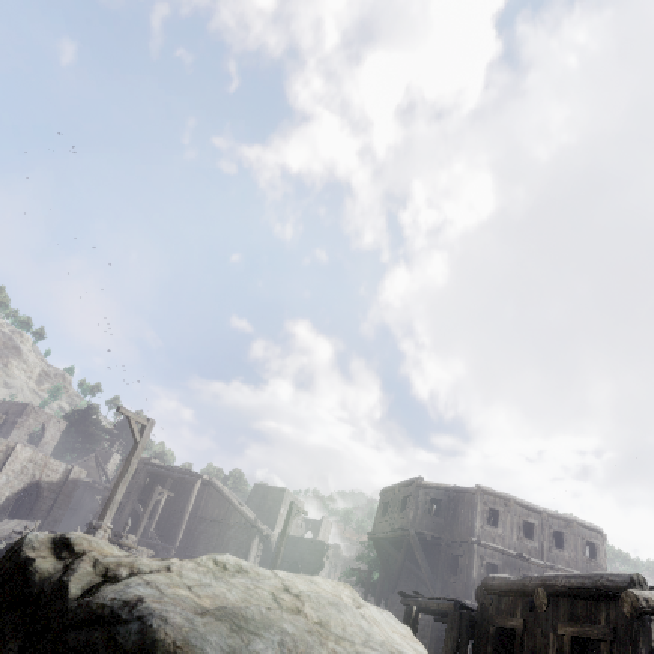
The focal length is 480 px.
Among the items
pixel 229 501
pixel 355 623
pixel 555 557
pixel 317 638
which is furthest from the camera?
pixel 229 501

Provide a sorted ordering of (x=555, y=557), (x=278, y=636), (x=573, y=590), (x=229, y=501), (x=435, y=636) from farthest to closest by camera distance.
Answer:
(x=229, y=501) > (x=555, y=557) > (x=435, y=636) > (x=573, y=590) > (x=278, y=636)

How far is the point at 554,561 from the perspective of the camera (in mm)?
25216

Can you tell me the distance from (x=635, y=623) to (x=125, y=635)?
8151mm

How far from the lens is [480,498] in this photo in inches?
997

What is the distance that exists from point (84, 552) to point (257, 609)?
1956mm

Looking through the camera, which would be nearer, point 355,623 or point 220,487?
point 355,623

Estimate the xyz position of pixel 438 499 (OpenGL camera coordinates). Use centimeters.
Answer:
(646, -984, -2708)

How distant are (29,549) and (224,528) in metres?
36.8

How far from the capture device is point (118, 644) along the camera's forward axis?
163 inches

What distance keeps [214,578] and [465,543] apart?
71.9 feet

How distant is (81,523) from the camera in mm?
52260

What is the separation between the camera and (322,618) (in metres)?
6.06

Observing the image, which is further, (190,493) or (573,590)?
(190,493)

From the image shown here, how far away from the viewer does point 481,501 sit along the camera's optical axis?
25.3 metres

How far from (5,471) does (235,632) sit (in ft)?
131

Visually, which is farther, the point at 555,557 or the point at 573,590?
the point at 555,557

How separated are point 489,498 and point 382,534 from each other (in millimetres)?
6725

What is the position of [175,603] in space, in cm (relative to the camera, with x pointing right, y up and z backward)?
(-144, -265, -470)

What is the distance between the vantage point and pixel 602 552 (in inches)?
1044

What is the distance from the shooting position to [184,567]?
19.1ft

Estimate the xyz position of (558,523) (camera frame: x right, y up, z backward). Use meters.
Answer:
(13.22, -11.13, -26.39)

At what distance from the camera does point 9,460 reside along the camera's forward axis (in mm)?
37169
